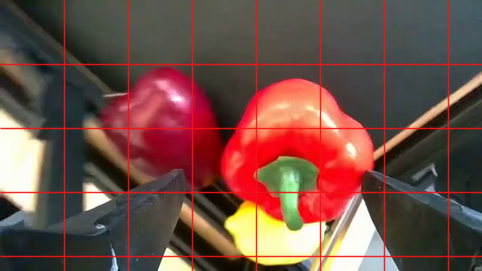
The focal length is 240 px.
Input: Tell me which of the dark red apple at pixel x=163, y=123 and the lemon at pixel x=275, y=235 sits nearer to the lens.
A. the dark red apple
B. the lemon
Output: A.
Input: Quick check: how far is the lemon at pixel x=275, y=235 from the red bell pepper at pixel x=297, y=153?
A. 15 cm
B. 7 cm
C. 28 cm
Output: B.
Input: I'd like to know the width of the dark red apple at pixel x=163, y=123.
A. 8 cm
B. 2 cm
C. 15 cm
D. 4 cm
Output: A.
